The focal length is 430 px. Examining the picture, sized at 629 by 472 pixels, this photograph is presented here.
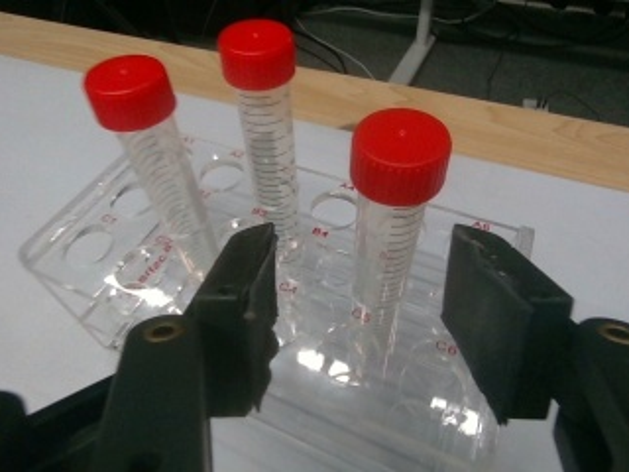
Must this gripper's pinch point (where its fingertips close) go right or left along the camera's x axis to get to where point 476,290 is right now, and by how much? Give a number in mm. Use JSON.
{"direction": "right", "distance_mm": 22}

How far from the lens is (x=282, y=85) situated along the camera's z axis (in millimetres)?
119

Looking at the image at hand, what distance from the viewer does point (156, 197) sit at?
0.442 feet

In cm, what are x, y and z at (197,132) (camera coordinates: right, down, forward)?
(-8.1, -7.2, 29.8)

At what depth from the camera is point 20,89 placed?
13.56 inches

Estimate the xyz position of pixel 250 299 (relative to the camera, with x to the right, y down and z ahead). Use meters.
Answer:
(-0.011, 0.011, 0.073)

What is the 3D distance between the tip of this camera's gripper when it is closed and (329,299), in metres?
0.02

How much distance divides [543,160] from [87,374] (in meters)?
0.30

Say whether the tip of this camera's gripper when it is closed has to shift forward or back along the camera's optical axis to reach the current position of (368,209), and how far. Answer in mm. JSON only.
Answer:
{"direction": "back", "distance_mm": 17}

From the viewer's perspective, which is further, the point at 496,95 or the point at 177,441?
the point at 496,95

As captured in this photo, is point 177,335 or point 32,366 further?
point 32,366

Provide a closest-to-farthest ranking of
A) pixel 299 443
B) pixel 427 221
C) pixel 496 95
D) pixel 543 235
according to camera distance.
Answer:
pixel 427 221 → pixel 299 443 → pixel 543 235 → pixel 496 95

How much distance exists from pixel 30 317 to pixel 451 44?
168.3 centimetres

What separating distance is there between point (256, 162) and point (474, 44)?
66.63 inches

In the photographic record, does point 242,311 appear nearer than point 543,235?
Yes

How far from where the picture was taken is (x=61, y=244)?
146 millimetres

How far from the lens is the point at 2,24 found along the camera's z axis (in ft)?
1.54

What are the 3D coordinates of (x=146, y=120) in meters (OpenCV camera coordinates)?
(-0.043, -0.029, 0.109)

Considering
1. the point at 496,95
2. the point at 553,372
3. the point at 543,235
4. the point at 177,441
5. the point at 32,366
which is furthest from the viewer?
the point at 496,95

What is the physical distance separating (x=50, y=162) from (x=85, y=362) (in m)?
0.16

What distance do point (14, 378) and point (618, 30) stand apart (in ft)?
6.71

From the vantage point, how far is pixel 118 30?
137.7 centimetres

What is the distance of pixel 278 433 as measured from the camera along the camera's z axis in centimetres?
17.2

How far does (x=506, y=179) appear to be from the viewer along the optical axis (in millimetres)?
258

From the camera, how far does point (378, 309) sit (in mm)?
121

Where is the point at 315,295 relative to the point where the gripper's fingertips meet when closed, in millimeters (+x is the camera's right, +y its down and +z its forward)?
(-10, 12, 18)

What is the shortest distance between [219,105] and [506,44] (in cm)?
158.2
